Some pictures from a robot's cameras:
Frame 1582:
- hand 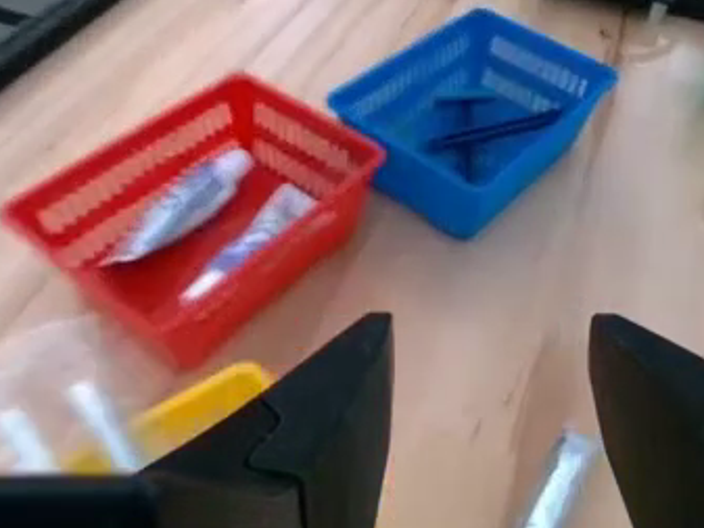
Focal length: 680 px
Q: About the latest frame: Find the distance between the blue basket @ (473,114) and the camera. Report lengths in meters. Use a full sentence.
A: The estimated depth of the blue basket @ (473,114) from the camera is 0.443 m.
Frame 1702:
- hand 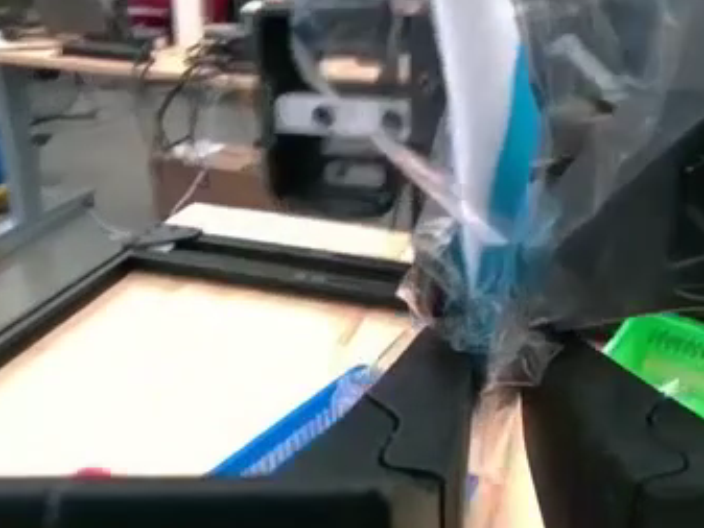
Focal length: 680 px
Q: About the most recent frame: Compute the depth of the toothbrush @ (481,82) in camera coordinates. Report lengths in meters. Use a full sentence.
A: From where the picture was taken, the toothbrush @ (481,82) is about 0.086 m away.
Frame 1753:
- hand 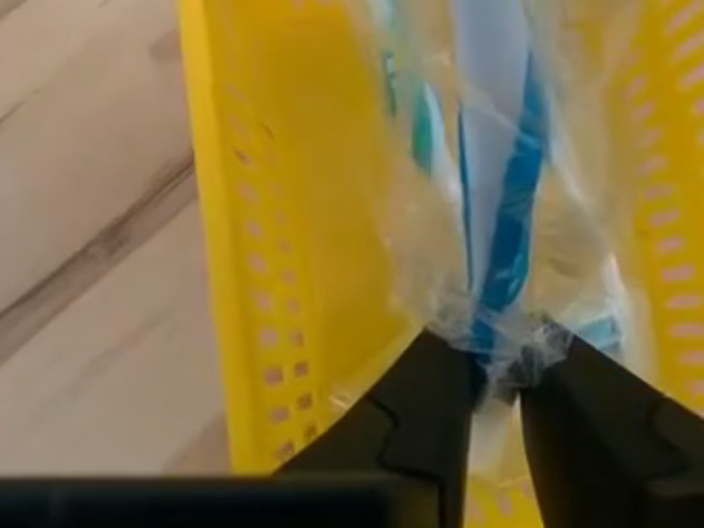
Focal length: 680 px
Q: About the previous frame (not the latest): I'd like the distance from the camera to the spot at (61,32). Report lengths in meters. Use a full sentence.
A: The distance between the camera and the spot at (61,32) comes out to 2.292 m.
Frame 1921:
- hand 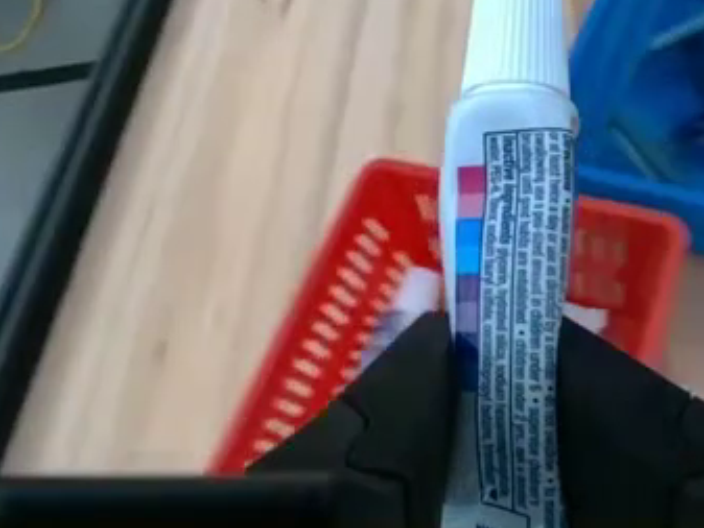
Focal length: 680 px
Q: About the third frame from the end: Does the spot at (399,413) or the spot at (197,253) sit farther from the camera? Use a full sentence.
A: When the spot at (399,413) and the spot at (197,253) are compared by camera distance, the farther is the spot at (197,253).
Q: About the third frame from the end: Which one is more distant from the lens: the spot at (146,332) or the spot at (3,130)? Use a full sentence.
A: Between the spot at (3,130) and the spot at (146,332), the one that lies farther from the camera is the spot at (3,130).
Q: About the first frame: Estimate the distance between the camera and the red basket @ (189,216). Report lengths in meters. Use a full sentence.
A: Along the camera's viewing axis, the red basket @ (189,216) is 0.367 m out.
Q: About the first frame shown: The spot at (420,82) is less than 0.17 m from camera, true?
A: no
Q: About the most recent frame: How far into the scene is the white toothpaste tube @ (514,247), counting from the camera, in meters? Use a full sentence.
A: From where the picture was taken, the white toothpaste tube @ (514,247) is about 0.087 m away.
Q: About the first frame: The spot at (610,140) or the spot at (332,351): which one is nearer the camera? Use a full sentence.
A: Between the spot at (610,140) and the spot at (332,351), the one more in the foreground is the spot at (332,351).
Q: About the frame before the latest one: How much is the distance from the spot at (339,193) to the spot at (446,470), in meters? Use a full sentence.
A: The spot at (339,193) and the spot at (446,470) are 0.106 m apart.
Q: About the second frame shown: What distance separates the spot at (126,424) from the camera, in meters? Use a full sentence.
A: The spot at (126,424) lies at roughly 0.491 m from the camera.
